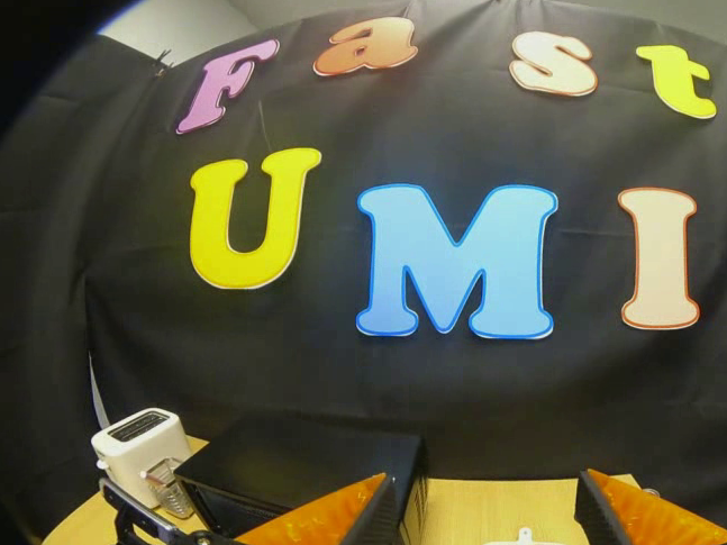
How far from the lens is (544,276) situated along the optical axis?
539mm

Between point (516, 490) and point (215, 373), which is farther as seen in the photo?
point (215, 373)

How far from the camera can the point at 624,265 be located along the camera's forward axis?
1.622 ft

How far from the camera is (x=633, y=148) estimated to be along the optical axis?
0.501 metres

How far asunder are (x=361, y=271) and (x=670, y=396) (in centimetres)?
63.0

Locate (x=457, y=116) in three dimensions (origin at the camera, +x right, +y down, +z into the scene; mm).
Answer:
(148, -336, 603)

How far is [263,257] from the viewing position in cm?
68.7

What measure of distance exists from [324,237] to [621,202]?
0.536 metres

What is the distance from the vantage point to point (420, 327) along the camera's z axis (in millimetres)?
598

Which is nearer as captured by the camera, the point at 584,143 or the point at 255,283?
the point at 584,143

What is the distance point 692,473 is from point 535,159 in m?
0.798

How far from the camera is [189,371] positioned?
741 mm

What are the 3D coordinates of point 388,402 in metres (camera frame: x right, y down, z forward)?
(0.036, 0.263, 0.610)

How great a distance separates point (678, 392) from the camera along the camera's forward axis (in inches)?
16.96

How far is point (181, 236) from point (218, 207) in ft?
0.412

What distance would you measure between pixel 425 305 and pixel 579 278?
10.52 inches

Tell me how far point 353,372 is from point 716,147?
90.8 cm

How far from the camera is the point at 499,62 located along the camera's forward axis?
594mm

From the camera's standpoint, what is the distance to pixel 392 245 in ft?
2.030

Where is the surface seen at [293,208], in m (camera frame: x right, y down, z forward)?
(-0.138, -0.139, 0.675)

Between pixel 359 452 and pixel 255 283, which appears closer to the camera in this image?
pixel 359 452
